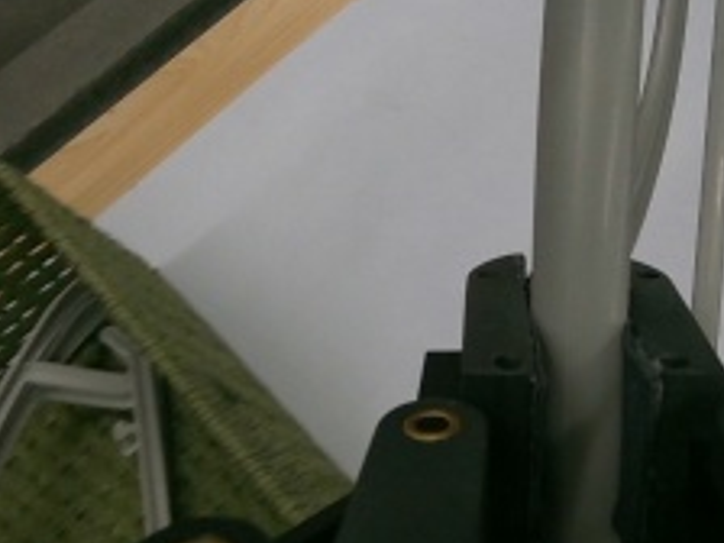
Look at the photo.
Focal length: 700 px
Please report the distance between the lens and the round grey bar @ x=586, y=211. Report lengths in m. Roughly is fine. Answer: 0.08 m
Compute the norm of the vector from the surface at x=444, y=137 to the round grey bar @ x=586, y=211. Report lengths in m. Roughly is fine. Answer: 0.36 m
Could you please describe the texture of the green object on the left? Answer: It has a woven texture, like a basket.
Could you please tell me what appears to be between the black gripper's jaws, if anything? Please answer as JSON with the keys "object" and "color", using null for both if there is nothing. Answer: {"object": "smooth tube or rod", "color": "grey"}
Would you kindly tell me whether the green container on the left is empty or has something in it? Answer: It has something in it.
